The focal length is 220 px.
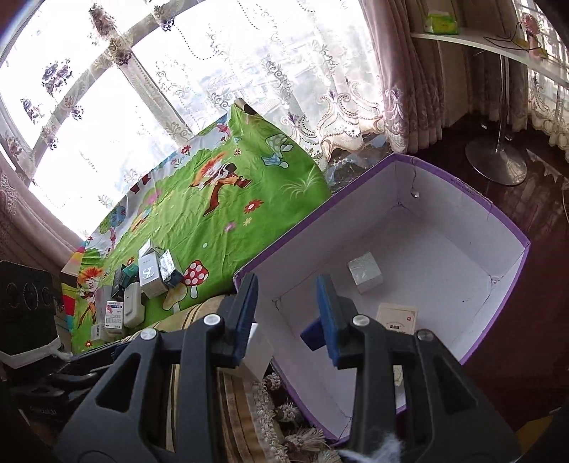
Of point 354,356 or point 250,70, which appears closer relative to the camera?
point 354,356

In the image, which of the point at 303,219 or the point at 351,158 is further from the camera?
the point at 351,158

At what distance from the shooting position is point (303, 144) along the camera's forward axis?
3.108 ft

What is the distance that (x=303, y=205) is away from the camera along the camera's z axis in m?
0.32

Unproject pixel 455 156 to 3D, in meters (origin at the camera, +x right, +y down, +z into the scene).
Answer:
(0.939, -0.360, 0.924)

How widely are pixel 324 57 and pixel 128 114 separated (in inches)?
31.75

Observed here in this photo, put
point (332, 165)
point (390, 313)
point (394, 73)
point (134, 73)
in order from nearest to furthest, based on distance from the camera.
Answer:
point (390, 313), point (134, 73), point (394, 73), point (332, 165)

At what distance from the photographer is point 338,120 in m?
0.95

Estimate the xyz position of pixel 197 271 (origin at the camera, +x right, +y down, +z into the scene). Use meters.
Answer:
(-0.148, 0.082, 0.331)

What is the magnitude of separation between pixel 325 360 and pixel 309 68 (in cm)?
95.4

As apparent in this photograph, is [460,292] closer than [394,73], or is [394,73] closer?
[460,292]

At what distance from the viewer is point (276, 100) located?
776 millimetres

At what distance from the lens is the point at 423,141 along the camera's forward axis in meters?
0.93

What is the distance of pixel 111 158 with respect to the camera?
628mm

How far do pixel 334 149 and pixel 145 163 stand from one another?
2.931 ft

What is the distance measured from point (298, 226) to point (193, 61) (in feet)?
2.38

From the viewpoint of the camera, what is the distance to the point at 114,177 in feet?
2.20

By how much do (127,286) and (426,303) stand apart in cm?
53.9

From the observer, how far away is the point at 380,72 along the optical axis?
2.452 feet

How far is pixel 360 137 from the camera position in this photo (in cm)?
99.0

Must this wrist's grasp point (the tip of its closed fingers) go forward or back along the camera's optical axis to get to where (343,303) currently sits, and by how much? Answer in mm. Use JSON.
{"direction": "back", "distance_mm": 41}

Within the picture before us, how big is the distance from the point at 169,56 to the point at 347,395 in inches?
41.24

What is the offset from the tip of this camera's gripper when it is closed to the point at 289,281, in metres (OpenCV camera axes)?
(0.001, 0.058, 0.208)

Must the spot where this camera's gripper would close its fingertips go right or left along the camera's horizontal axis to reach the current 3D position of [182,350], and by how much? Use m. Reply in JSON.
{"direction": "left", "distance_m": 0.037}

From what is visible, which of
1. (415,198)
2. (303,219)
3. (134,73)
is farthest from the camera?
(134,73)

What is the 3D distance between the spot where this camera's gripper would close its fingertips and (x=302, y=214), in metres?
0.19

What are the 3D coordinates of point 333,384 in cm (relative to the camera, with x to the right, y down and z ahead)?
(6.0, 21.7, 22.7)
